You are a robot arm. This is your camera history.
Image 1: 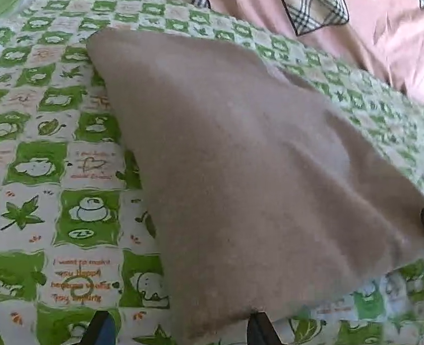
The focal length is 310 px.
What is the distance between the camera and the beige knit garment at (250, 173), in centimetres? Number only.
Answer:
17.2
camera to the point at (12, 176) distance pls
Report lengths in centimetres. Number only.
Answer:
17.3
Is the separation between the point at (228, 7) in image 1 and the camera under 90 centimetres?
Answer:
yep
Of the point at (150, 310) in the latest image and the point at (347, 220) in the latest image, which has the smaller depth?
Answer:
point at (150, 310) in the latest image
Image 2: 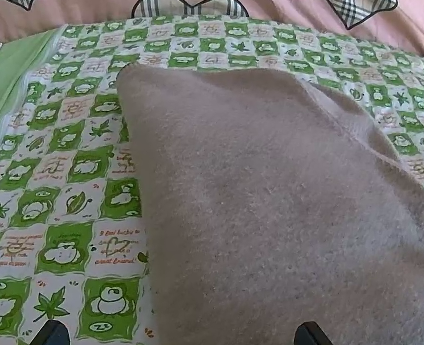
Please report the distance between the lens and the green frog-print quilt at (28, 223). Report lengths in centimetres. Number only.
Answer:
21.9
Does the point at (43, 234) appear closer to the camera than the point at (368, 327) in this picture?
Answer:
nope
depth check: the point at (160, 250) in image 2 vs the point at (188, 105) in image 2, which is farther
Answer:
point at (188, 105) in image 2
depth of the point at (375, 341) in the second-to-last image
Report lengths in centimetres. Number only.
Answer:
15.2
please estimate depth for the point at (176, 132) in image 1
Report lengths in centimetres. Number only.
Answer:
18.6
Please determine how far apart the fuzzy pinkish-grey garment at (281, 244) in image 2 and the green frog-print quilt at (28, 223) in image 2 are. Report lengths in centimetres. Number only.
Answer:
19.8
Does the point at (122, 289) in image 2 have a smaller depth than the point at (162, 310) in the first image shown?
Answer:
nope
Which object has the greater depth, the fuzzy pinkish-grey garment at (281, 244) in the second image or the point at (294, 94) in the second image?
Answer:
point at (294, 94) in the second image
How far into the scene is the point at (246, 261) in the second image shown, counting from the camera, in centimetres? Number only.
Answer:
15.2
